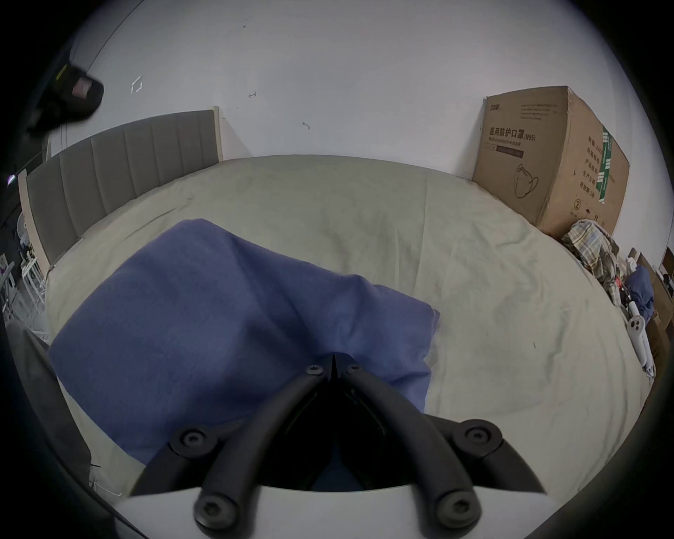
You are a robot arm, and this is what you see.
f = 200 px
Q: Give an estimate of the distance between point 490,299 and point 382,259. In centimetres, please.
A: 12.3 centimetres
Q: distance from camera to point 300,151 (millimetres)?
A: 971 millimetres
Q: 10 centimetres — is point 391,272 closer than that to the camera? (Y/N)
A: N
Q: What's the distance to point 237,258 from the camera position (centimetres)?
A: 13.2 centimetres
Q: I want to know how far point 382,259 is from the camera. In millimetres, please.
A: 204 millimetres
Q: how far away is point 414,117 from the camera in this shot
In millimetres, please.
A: 751 millimetres
